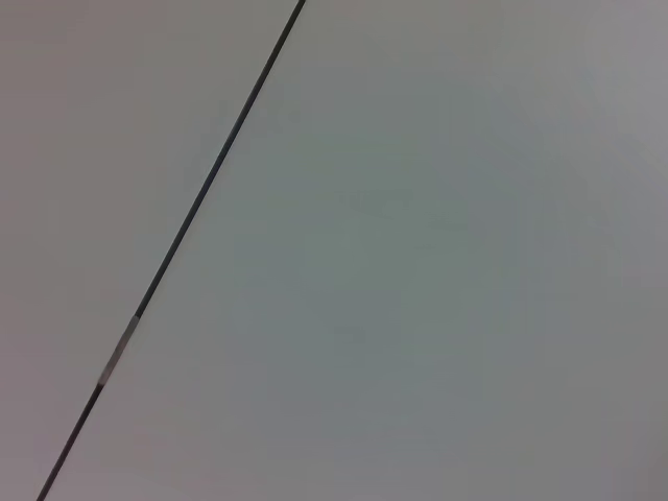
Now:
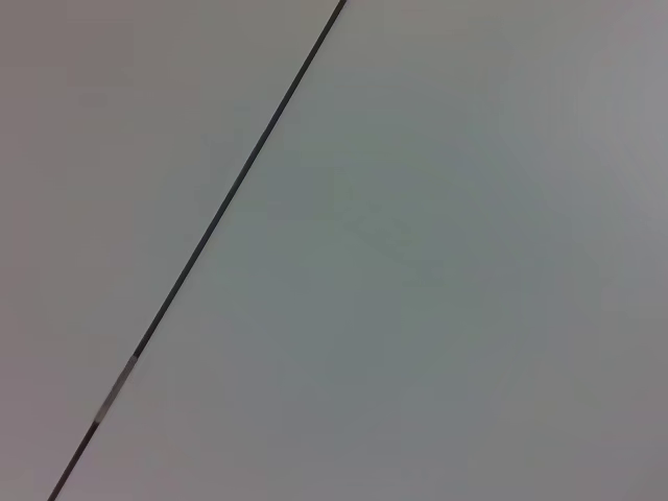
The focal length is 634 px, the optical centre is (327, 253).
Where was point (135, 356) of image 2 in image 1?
[136, 316]
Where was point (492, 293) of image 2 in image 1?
[503, 240]
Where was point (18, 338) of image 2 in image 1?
[15, 302]
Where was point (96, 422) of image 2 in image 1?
[100, 384]
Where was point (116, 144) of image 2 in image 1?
[104, 97]
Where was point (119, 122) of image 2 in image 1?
[106, 73]
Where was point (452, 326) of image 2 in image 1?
[463, 275]
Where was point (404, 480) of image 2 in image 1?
[417, 433]
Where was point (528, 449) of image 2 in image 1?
[544, 397]
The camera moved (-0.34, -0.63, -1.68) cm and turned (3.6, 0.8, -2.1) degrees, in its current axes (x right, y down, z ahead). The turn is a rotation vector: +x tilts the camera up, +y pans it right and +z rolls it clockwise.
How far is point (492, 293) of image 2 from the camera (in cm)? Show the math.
In image 1: (503, 240)
Lens distortion: small
With the camera's turn undone = (503, 240) rotated by (-3.6, -0.8, 2.1) degrees = (493, 286)
Shift in y = 286 − 293 = -7 px, too small to triangulate
Depth ≈ 46.1 cm
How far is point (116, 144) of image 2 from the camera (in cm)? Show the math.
In image 1: (104, 97)
Lens distortion: small
With the camera's turn undone = (104, 97) rotated by (-3.6, -0.8, 2.1) degrees = (102, 130)
Shift in x = 102 − 116 = -14 px
Pixels from centre = 102 − 327 = -225 px
Depth = (focal length × move right − pixels from centre × move ahead) / shift = (634 × (-0.34) − (-225) × (-1.68)) / (-14) = (-215.56 − 378) / (-14) = -593.56 / (-14) = 42.4 cm
